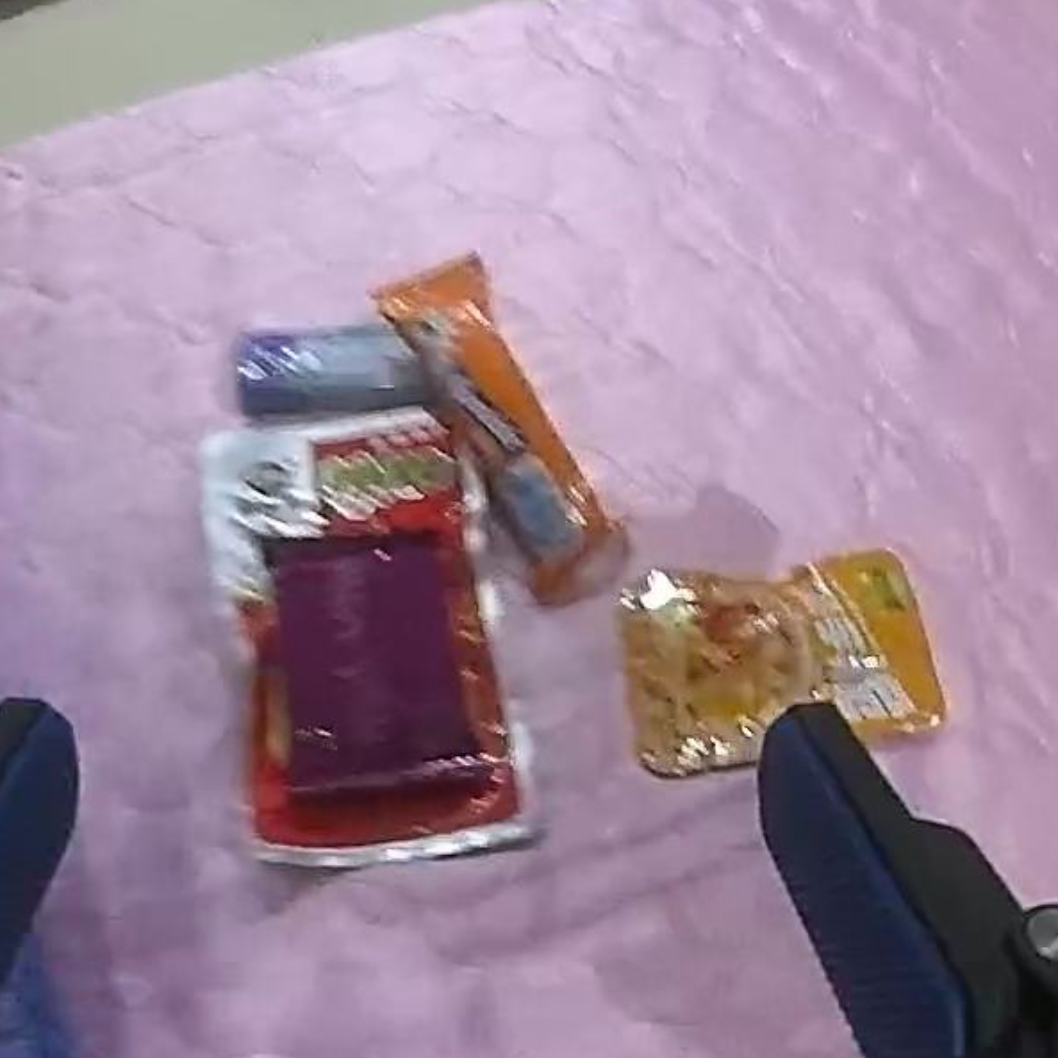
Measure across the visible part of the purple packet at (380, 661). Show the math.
Actual size ≈ 4.8 cm
Edges: (280, 671), (454, 655)
Apparent size = √((454 − 280)² + (671 − 655)²) = 175 px
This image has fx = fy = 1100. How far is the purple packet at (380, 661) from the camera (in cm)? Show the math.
Distance from the camera = focal length × actual size ÷ apparent size = 1100 × 4.8 ÷ 175 = 30.2 cm
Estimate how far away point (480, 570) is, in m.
0.32
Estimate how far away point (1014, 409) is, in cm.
34.3
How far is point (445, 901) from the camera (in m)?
0.26
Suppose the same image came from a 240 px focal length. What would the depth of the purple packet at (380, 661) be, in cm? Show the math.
Distance from the camera = focal length × actual size ÷ apparent size = 240 × 4.8 ÷ 175 = 6.6 cm
